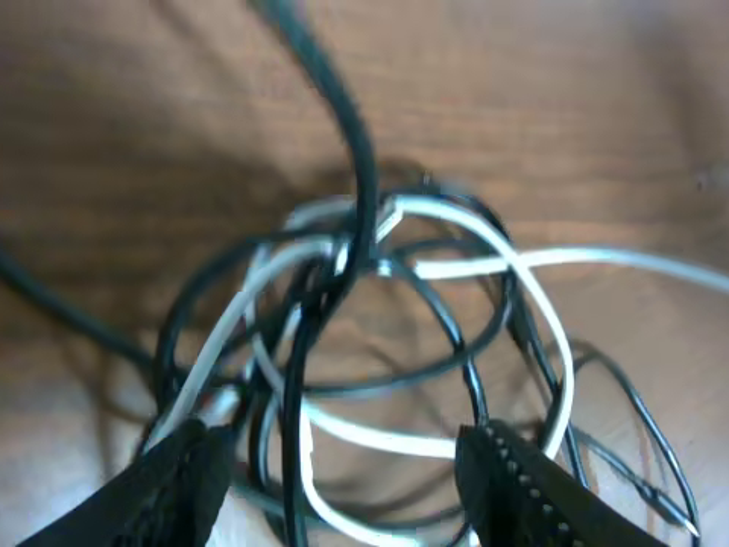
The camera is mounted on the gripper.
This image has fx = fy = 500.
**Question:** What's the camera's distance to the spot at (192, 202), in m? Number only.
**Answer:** 0.146

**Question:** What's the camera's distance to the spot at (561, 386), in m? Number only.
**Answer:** 0.240

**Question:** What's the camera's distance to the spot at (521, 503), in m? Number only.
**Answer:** 0.076

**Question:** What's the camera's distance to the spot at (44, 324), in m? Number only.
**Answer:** 0.121

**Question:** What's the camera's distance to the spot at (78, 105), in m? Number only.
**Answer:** 0.130

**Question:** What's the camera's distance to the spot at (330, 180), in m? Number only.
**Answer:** 0.176

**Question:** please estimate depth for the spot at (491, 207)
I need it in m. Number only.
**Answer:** 0.225

